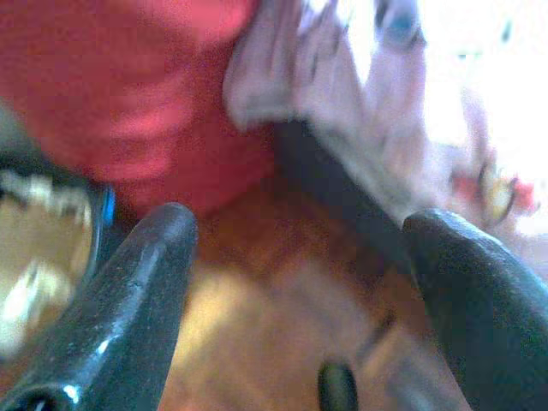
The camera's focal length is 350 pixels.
how far apart the spot at pixel (131, 336) and the spot at pixel (509, 75)
Answer in centimeters. -> ~41.9 cm
how far apart the spot at pixel (413, 107) and the spot at pixel (122, 155)
Answer in centimeters. -> ~40.2 cm
how far apart the spot at pixel (430, 128) and the spot at pixel (211, 33)
Answer in centimeters. -> ~28.9 cm
Camera distance of the spot at pixel (440, 233)? Answer in centimeters. -> ~8.5 cm
Need depth of the spot at pixel (122, 155) from the camera. Answer in centimeters. -> ~51.3 cm
